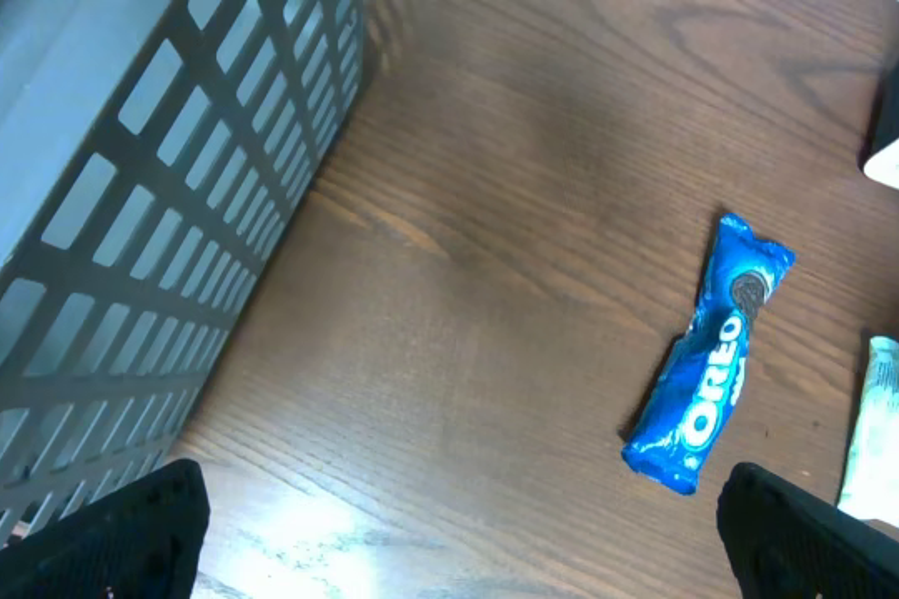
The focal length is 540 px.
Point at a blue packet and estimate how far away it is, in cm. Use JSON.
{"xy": [701, 380], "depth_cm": 34.3}
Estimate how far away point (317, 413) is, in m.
0.356
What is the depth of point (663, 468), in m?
0.354
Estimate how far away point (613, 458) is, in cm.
37.2
